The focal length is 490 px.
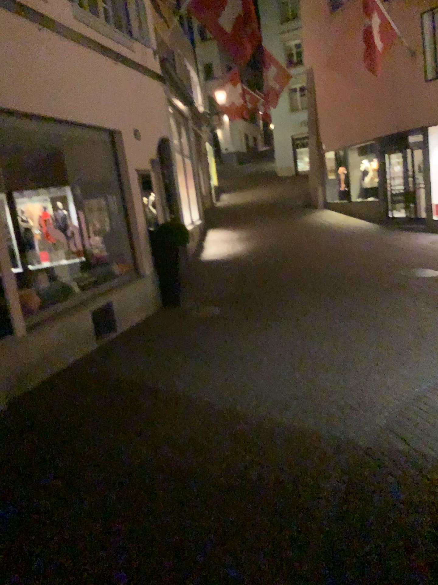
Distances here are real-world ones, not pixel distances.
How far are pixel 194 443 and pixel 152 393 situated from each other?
40.5 inches

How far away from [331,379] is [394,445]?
1338mm

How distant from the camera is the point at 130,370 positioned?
4930 mm

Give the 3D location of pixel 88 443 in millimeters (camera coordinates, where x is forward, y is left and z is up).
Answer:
(3539, 930, -1132)

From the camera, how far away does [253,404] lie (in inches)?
162

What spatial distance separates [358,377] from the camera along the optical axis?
4.67 m

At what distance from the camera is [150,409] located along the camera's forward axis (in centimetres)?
409

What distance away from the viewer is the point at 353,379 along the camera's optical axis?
462 centimetres

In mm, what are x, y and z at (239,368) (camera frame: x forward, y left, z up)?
(4930, -217, -821)

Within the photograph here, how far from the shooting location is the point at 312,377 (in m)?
4.68

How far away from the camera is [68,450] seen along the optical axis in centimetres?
346

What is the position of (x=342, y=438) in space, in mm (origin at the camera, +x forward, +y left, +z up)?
(3439, -870, -1068)

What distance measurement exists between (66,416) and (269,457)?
1780 mm

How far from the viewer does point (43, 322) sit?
489cm

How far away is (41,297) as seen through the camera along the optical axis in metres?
4.95
